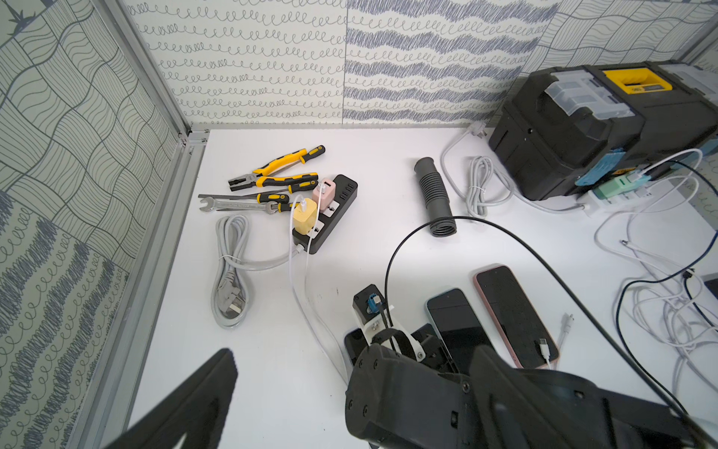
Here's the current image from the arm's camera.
Let me check the distance from pixel [530, 312] to pixel [66, 259]. I need it in centimetres. Round it. Digits only.
=> 70
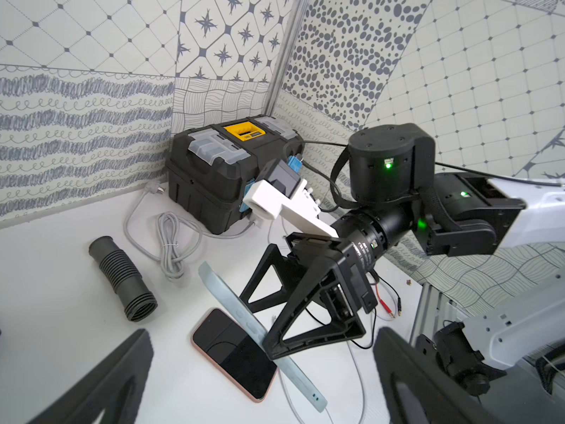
Let me check the distance from pixel [477, 141] to pixel [16, 301]. I need it in centimetres. Round it. Digits only.
=> 96
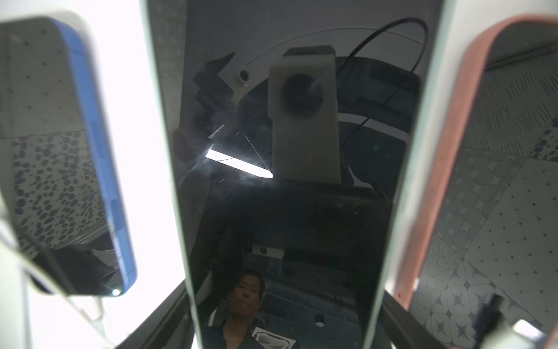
Let me check the distance from pixel [145, 216] to pixel [454, 327]. I need it in centimetres. Round it. Digits only.
=> 18
